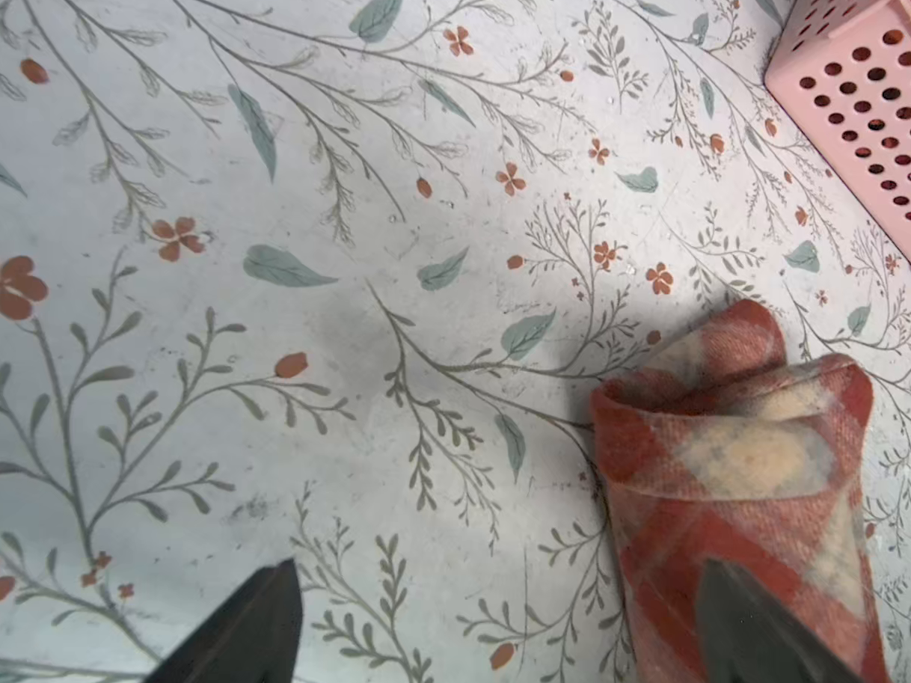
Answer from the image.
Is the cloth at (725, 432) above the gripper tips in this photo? Yes.
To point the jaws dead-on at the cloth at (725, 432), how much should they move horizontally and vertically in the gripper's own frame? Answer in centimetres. Go 8.7 cm right and 3.7 cm down.
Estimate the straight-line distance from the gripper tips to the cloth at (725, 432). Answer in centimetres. Estimated at 12.8 cm.
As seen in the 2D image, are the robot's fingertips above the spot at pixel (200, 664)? Yes.
